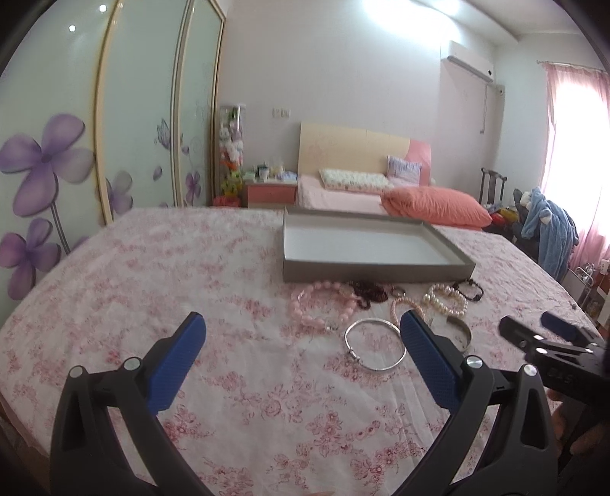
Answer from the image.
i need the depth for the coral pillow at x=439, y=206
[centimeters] About 125.7 cm from the camera.
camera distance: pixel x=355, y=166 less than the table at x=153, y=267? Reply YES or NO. NO
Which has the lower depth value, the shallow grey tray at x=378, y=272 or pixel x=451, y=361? Pixel x=451, y=361 is closer to the camera.
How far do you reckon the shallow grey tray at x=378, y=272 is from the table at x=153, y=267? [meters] I get 0.334 m.
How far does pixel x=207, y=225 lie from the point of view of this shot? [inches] Estimated at 17.9 in.
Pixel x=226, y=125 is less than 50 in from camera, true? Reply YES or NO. NO
